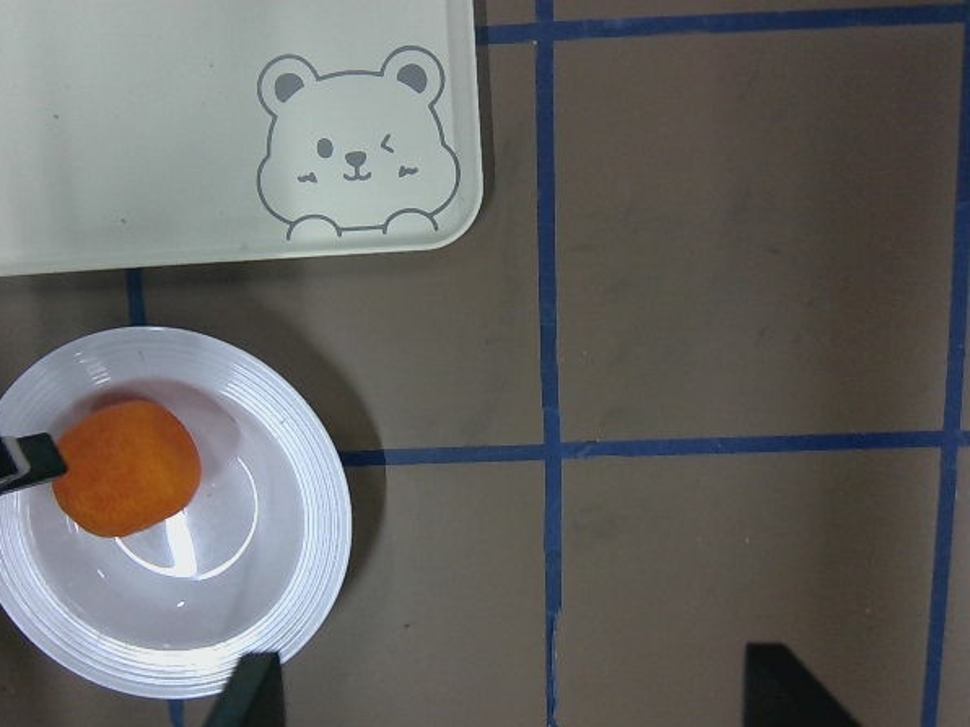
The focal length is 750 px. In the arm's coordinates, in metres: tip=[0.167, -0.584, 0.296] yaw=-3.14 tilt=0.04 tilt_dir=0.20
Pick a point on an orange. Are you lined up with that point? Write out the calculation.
Orange: at (132, 456)
Spot straight below the gripper: (492, 437)
Error right in the picture ≈ -0.191 m
Error up in the picture ≈ 0.002 m
Picture right, in the arm's axes = (cos(yaw), sin(yaw)) = (cos(-3.14), sin(-3.14)) = (-1.000, -0.002)
Picture up, in the arm's axes = (-sin(yaw), cos(yaw)) = (0.002, -1.000)
Move = error right × picture right + error up × picture up = -0.191 × (-1.000, -0.002) + 0.002 × (0.002, -1.000) = (0.191, -0.002) m
Target = tip + move = (0.167, -0.584) + (0.191, -0.002) = (0.358, -0.586) m
Length of the move = √(0.191² + (-0.002)²) = 0.191 m
Lined up (within 0.02 m)? 0.191 ≥ 0.02, so no
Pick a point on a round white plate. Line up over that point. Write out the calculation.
Round white plate: at (150, 613)
Spot straight below the gripper: (492, 437)
Error right in the picture ≈ -0.212 m
Error up in the picture ≈ -0.108 m
Picture right, in the arm's axes = (cos(yaw), sin(yaw)) = (cos(-3.14), sin(-3.14)) = (-1.000, -0.002)
Picture up, in the arm's axes = (-sin(yaw), cos(yaw)) = (0.002, -1.000)
Move = error right × picture right + error up × picture up = -0.212 × (-1.000, -0.002) + (-0.108) × (0.002, -1.000) = (0.212, 0.108) m
Target = tip + move = (0.167, -0.584) + (0.212, 0.108) = (0.379, -0.476) m
Length of the move = √(0.212² + 0.108²) = 0.238 m
Lined up already (within 0.02 m)? 0.238 ≥ 0.02, so no
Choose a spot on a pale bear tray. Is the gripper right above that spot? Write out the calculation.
Pale bear tray: at (114, 134)
Spot straight below the gripper: (492, 437)
Error right in the picture ≈ -0.214 m
Error up in the picture ≈ 0.180 m
Picture right, in the arm's axes = (cos(yaw), sin(yaw)) = (cos(-3.14), sin(-3.14)) = (-1.000, -0.002)
Picture up, in the arm's axes = (-sin(yaw), cos(yaw)) = (0.002, -1.000)
Move = error right × picture right + error up × picture up = -0.214 × (-1.000, -0.002) + 0.180 × (0.002, -1.000) = (0.214, -0.180) m
Target = tip + move = (0.167, -0.584) + (0.214, -0.180) = (0.381, -0.764) m
Length of the move = √(0.214² + (-0.180)²) = 0.280 m
Lined up (within 0.02 m)? 0.280 ≥ 0.02, so no
